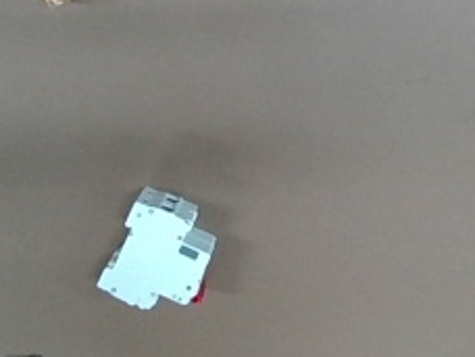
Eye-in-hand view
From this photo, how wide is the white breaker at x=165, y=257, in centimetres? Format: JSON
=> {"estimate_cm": 6.1}
